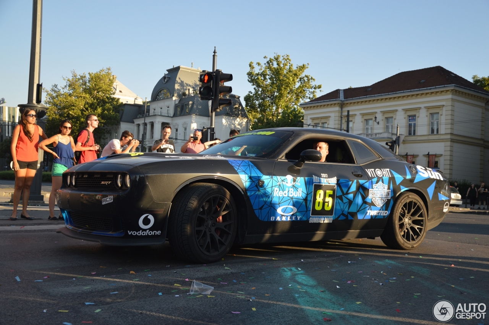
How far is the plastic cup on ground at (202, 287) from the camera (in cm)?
360.4
